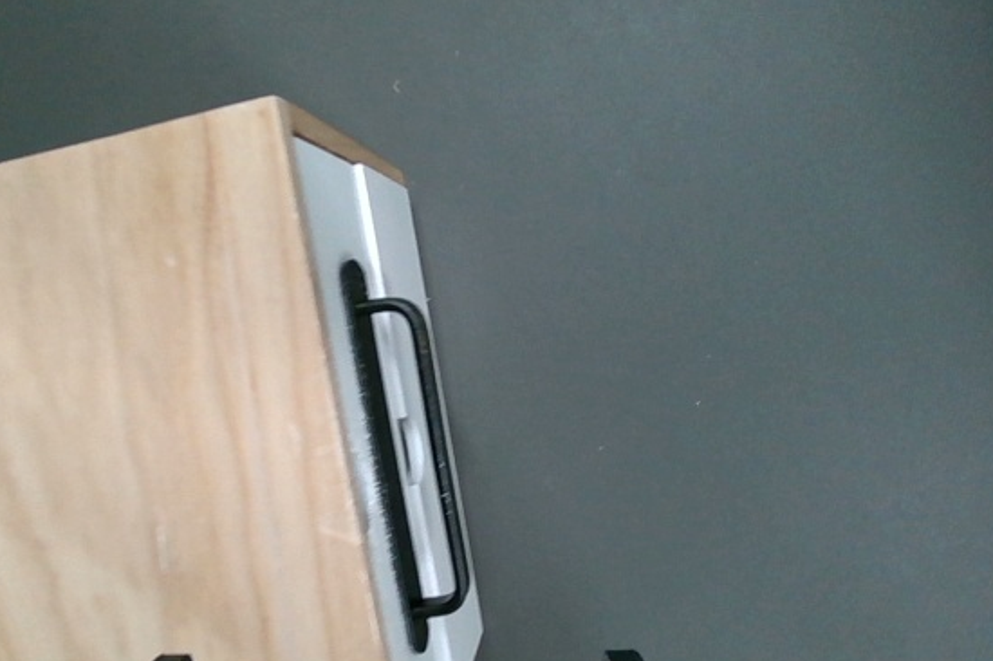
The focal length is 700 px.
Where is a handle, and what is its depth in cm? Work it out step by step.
Pixel: (423, 607)
Endpoints: (384, 298), (445, 615)
Span in the image = √((445 − 384)² + (615 − 298)²) = 323 px
Physical span ≈ 16.5 cm
Distance = focal length × physical span ÷ span in the image = 700 × 16.5 ÷ 323 = 35.8 cm
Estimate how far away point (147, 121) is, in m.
0.514
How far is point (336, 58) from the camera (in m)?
0.479
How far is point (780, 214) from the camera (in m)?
0.444
